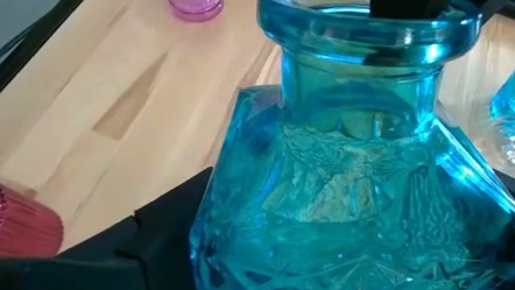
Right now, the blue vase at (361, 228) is 41mm from the gripper tips.
